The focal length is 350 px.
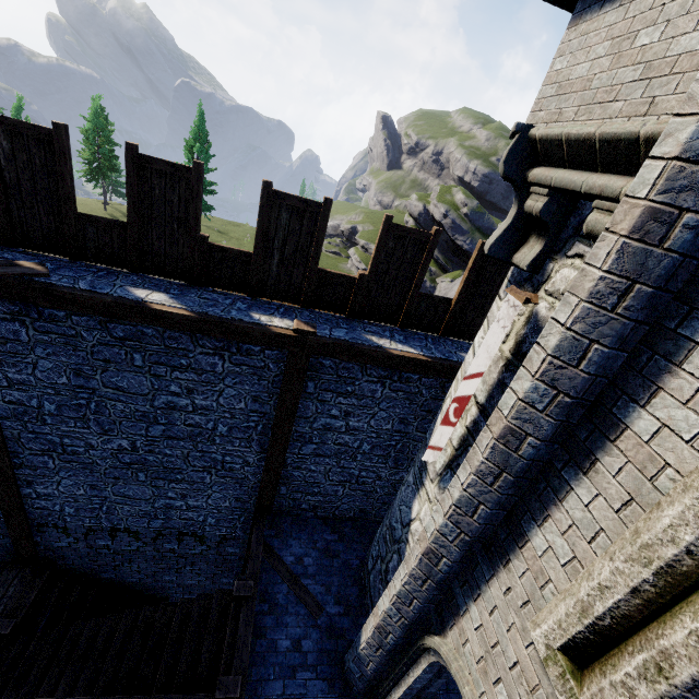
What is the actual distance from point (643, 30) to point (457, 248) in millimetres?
51058

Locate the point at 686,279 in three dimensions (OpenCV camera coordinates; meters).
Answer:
(2.40, -0.50, 2.49)

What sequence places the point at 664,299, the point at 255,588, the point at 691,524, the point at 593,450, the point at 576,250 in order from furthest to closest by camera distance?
the point at 255,588, the point at 576,250, the point at 593,450, the point at 664,299, the point at 691,524

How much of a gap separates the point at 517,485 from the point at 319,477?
534cm

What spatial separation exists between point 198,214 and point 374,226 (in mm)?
59041

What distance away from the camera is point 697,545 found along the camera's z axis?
6.77ft

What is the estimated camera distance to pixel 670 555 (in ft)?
7.12

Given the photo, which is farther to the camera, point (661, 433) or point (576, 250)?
point (576, 250)

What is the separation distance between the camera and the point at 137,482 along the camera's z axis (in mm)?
7484

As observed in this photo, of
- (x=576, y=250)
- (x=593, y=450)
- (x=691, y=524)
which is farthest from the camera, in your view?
(x=576, y=250)

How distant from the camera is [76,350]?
19.0 feet

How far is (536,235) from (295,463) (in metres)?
6.22

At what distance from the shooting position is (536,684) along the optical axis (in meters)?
3.05

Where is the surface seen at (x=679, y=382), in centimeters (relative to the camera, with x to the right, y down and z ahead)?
(228, 23, 241)

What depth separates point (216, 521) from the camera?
8406 millimetres

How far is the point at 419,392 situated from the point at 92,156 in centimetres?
5723

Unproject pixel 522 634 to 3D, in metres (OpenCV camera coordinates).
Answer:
(1.63, 2.68, 3.29)

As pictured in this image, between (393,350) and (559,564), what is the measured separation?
155 inches

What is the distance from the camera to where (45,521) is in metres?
7.85

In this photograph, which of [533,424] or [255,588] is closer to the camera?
[533,424]

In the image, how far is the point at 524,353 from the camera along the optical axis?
4.02 metres

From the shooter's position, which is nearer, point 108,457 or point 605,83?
point 605,83

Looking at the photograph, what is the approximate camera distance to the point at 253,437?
714cm
